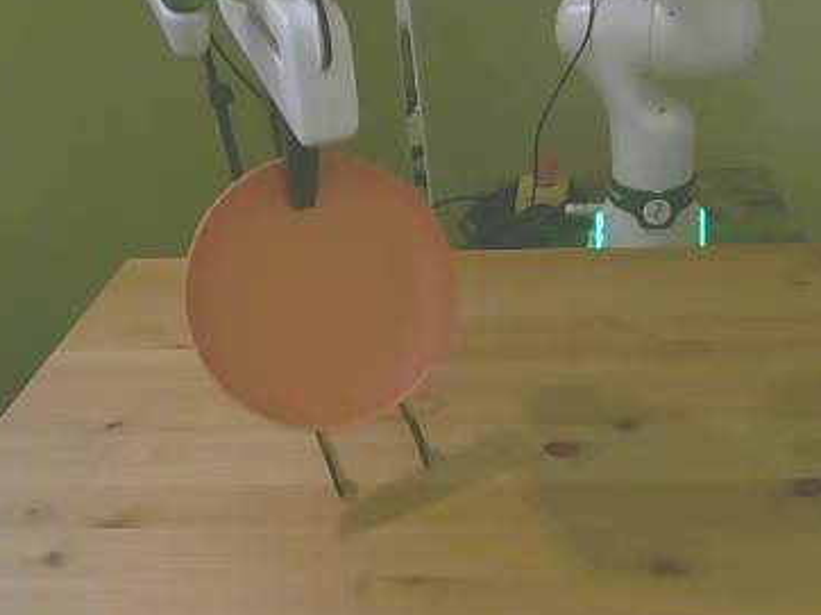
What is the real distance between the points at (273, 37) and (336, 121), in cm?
6.1
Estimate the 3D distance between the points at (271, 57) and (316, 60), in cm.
5.1
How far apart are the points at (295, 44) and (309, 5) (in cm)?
2.1
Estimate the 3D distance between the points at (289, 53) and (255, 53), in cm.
9.1
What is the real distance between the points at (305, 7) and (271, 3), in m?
0.02
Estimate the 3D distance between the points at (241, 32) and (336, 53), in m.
0.13
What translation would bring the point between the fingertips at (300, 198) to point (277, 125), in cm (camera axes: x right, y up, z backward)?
-0.1, 4.1, 5.4
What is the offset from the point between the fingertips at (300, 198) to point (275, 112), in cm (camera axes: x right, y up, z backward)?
-0.1, 4.8, 5.9
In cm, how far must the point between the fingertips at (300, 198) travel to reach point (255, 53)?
11.8
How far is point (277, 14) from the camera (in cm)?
47.0
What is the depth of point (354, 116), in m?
0.50
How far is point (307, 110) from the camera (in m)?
0.49
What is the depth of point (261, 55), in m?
0.53
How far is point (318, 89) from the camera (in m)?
0.48
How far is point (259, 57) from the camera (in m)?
0.54
